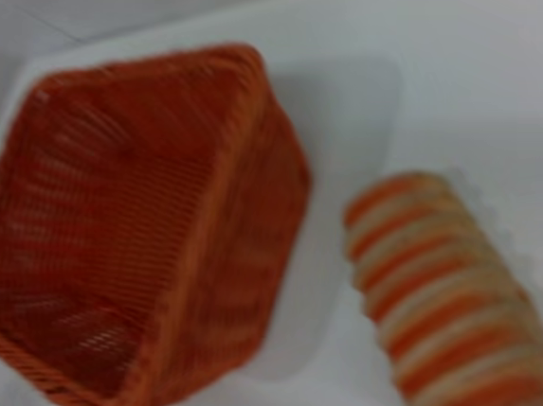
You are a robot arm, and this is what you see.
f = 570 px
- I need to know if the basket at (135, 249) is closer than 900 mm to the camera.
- Yes
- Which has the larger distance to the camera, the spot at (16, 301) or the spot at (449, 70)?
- The spot at (16, 301)
